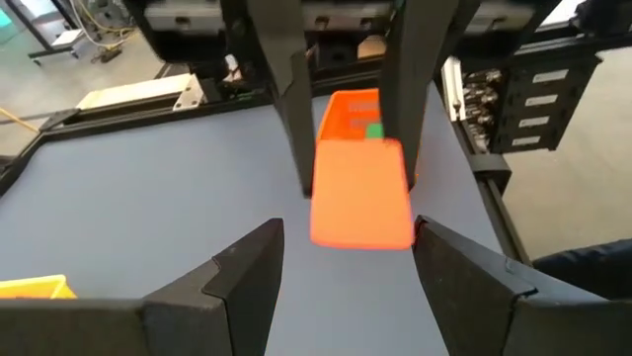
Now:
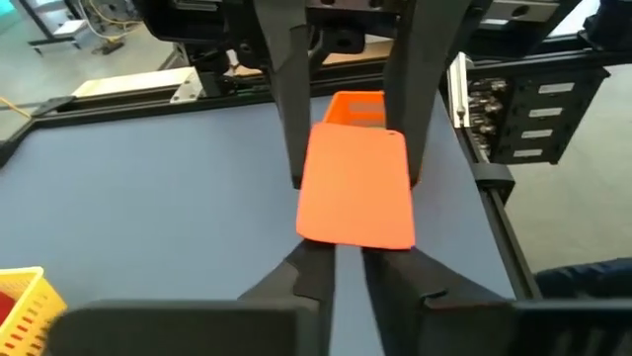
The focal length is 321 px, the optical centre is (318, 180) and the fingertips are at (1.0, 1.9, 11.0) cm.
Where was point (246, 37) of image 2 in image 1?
[249, 60]
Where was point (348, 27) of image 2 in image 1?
[341, 43]
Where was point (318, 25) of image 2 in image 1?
[311, 37]
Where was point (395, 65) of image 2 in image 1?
[388, 77]
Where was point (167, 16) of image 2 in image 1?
[173, 42]
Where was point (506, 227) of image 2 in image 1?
[503, 216]
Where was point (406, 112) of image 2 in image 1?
[400, 117]
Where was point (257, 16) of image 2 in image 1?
[260, 44]
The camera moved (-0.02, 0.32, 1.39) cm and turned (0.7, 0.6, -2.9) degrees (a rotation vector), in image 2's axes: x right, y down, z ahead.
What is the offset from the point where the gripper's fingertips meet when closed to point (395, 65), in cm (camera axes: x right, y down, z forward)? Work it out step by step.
In image 1: (388, 77)
Lens distortion: small
Corrected for the turn = (388, 77) rotated by (-0.7, -0.6, 2.9) degrees = (389, 85)
Parallax in y = 85 - 65 = 20 px
Pixels from centre = 85 - 180 = -95 px
Depth = (focal length × move down - pixels from centre × move ahead) / parallax = (321 × 0.32 - (-95) × 1.39) / 20 = (102.72 - (-132.05)) / 20 = 234.77 / 20 = 11.7 cm
Right of the camera = (x - centre x) × depth / focal length = (395 - 318) × 11.7 / 321 = 2.8 cm
Down from the camera = (y - centre y) × depth / focal length = (65 - 180) × 11.7 / 321 = -4.2 cm
From the fingertips = (right, down, depth) - fingertips = (2.8, -4.2, 11.7) - (1.0, 1.9, 11.0) = (1.8, -6.1, 0.7) cm
If I closed now, would that point be between the fingertips? no
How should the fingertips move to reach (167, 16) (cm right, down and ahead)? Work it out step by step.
In image 1: (173, 42)
Lens distortion: small
Corrected for the turn = (173, 42) rotated by (-0.7, -0.6, 2.9) degrees = (177, 39)
Parallax in y = 39 - 16 = 23 px
Pixels from centre = 39 - 180 = -141 px
Depth = (focal length × move down - pixels from centre × move ahead) / parallax = (321 × 0.32 - (-141) × 1.39) / 23 = (102.72 - (-195.99)) / 23 = 298.71 / 23 = 13.0 cm
Right of the camera = (x - centre x) × depth / focal length = (167 - 318) × 13.0 / 321 = -6.1 cm
Down from the camera = (y - centre y) × depth / focal length = (16 - 180) × 13.0 / 321 = -6.6 cm
From the fingertips = (right, down, depth) - fingertips = (-6.1, -6.6, 13.0) - (1.0, 1.9, 11.0) = (-7.1, -8.5, 2.0) cm
If I closed now, would that point be between the fingertips? no
